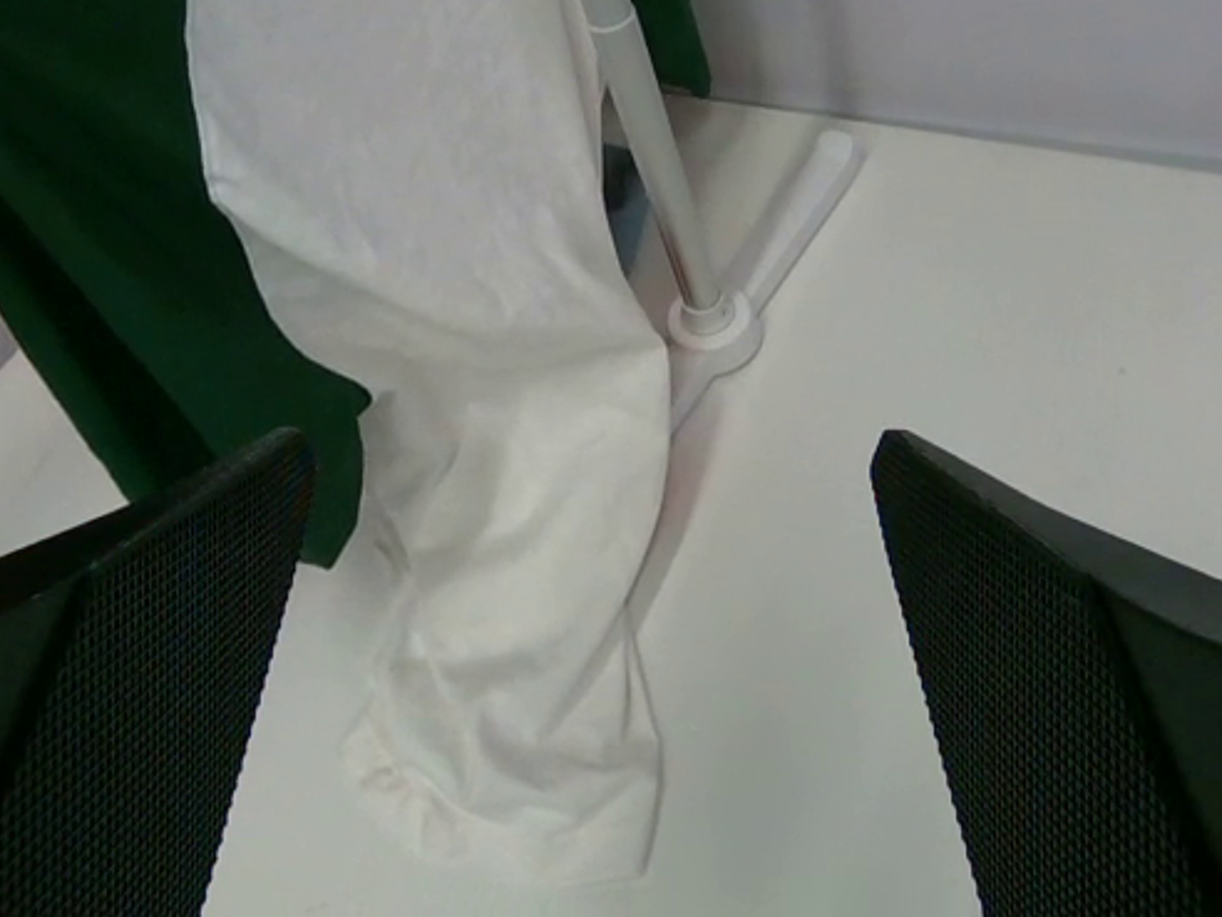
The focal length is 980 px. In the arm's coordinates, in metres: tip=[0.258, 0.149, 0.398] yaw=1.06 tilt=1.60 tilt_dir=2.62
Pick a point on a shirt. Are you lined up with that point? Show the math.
Shirt: pixel (418, 172)
Where the gripper would land, going straight down: (826, 906)
Error right in the picture ≈ -0.130 m
Error up in the picture ≈ 0.275 m
Picture right, in the arm's axes = (cos(yaw), sin(yaw)) = (cos(1.06), sin(1.06)) = (0.489, 0.872)
Picture up, in the arm's axes = (-sin(yaw), cos(yaw)) = (-0.872, 0.489)
Move = error right × picture right + error up × picture up = -0.130 × (0.489, 0.872) + 0.275 × (-0.872, 0.489) = (-0.303, 0.021) m
New position = tip + move = (0.258, 0.149) + (-0.303, 0.021) = (-0.045, 0.170) m
Distance to move = √((-0.303)² + 0.021²) = 0.304 m
Lined up (within 0.02 m)? 0.304 ≥ 0.02, so no
